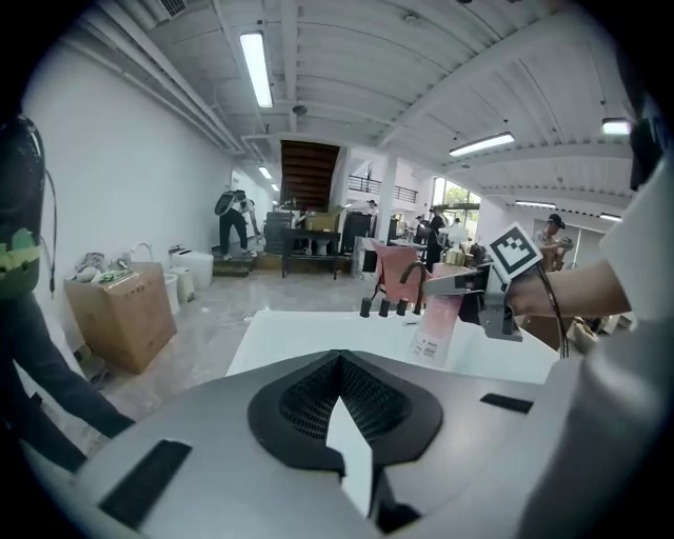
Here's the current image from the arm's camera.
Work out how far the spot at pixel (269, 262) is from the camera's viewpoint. 10.0 ft
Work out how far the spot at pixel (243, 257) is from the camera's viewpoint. 9.4 ft
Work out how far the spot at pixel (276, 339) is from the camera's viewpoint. 2.1 ft
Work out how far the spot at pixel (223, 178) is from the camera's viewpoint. 10.0 ft
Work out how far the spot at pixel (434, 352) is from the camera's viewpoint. 0.8 ft
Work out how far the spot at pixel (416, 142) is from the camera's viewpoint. 8.5 ft
